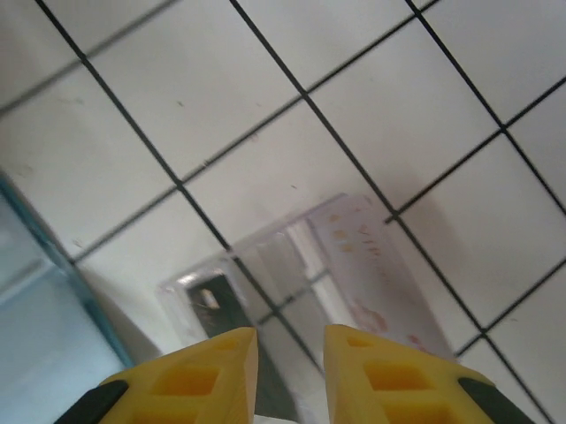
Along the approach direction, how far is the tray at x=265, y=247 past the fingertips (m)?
Approximately 0.122 meters.
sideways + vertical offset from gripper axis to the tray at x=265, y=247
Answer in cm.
Go 1.3 centimeters left and 4.5 centimeters down.
